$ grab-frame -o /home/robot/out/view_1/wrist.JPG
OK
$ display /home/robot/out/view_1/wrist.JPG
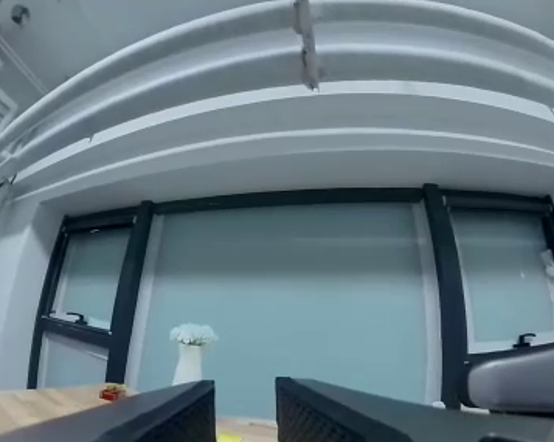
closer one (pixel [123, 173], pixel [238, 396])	Pixel [238, 396]
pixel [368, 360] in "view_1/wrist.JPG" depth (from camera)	88.3 cm
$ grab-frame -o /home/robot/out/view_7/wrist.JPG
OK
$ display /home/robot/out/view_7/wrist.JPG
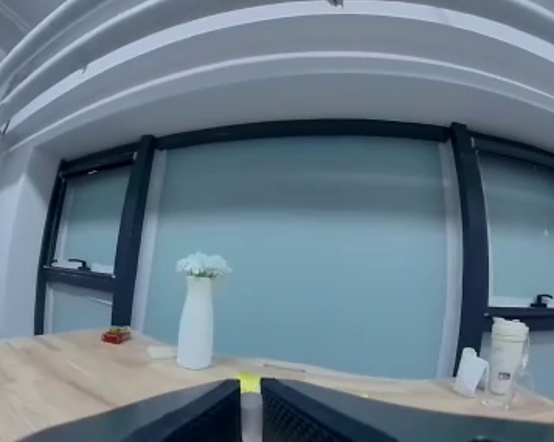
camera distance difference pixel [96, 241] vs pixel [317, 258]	24.1 cm
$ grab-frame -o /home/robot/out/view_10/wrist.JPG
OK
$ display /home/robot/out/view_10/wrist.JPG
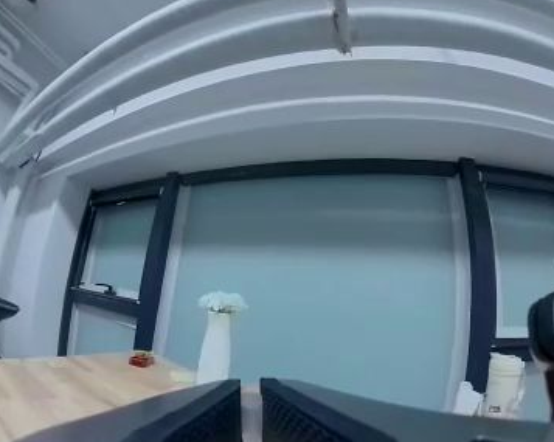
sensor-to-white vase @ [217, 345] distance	57.7 cm
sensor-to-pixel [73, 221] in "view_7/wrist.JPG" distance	132.3 cm
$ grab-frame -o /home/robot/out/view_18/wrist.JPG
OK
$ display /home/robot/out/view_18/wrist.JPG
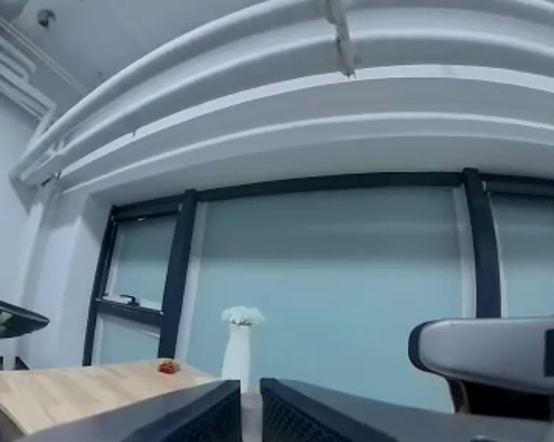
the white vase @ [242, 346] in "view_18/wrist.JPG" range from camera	66.5 cm
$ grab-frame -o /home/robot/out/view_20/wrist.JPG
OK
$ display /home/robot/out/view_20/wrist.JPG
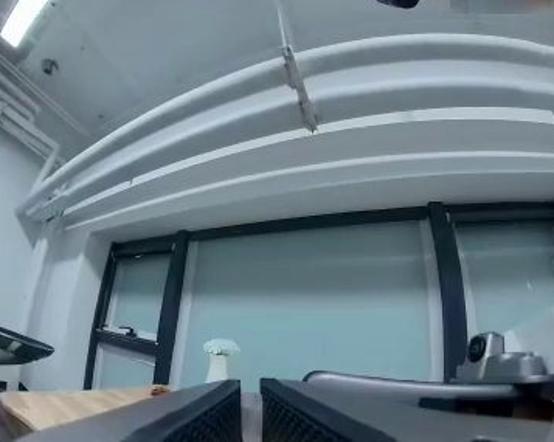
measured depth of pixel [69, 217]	189.2 cm
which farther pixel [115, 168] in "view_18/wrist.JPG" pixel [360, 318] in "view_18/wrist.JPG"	Pixel [115, 168] in "view_18/wrist.JPG"
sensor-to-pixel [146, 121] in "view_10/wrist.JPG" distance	124.6 cm
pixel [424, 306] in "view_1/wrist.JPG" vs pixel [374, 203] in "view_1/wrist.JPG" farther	Pixel [374, 203] in "view_1/wrist.JPG"
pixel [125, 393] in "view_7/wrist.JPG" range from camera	29.8 cm
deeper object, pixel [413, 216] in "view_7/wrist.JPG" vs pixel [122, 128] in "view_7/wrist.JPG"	Pixel [122, 128] in "view_7/wrist.JPG"
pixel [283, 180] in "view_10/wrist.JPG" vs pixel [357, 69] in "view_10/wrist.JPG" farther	Pixel [283, 180] in "view_10/wrist.JPG"
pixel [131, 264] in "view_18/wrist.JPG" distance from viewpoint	160.1 cm
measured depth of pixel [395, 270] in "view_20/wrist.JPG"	118.0 cm
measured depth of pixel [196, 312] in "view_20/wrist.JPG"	141.1 cm
